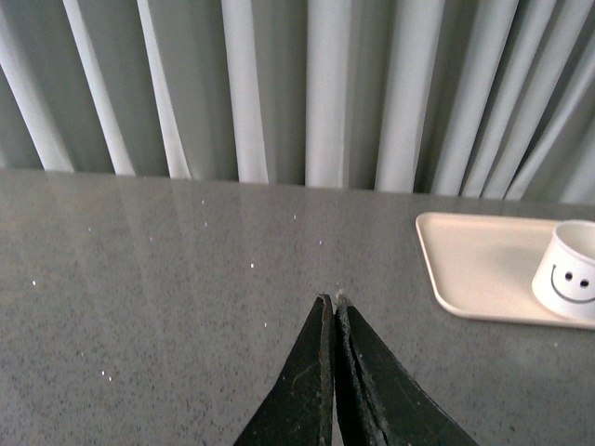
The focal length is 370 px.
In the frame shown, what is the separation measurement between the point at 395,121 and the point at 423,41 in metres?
0.124

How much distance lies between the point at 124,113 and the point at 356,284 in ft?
1.672

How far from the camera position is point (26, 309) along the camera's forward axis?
1.374 ft

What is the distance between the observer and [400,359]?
0.366 m

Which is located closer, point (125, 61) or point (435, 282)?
point (435, 282)

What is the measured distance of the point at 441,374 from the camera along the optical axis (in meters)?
0.352

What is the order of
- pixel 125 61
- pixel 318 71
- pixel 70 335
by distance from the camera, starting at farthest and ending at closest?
pixel 125 61, pixel 318 71, pixel 70 335

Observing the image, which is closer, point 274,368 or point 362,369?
point 362,369

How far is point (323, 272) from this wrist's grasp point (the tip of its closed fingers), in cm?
38.2

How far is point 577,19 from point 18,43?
0.830 metres

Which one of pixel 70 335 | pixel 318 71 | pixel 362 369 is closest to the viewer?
pixel 362 369

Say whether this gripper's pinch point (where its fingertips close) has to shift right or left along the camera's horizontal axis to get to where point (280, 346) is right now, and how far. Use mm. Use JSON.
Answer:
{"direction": "left", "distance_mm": 26}

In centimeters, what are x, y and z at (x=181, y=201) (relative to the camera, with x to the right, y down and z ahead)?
(-20.2, -4.8, 64.8)

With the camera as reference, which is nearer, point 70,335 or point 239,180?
point 70,335

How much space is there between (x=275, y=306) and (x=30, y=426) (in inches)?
9.54

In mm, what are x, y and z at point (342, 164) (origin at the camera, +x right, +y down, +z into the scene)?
(81, -114, 663)

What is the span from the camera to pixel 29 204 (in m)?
0.636

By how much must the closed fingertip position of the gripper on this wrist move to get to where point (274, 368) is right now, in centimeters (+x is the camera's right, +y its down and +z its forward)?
(-3.0, 11.2, 25.2)

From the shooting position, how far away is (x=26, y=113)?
671 mm

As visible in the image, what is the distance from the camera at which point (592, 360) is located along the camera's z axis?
14.52 inches

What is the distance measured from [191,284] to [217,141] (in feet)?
1.117

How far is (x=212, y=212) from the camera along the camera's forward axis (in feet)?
2.021

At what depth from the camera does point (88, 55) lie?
0.583m

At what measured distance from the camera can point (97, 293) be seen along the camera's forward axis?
17.46 inches

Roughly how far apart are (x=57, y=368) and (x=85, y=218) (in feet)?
1.011

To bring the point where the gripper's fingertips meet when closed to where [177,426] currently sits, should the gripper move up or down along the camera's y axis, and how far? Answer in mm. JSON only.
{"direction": "down", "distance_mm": 142}

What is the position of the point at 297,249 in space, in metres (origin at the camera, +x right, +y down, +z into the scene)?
(0.001, 0.029, 0.524)
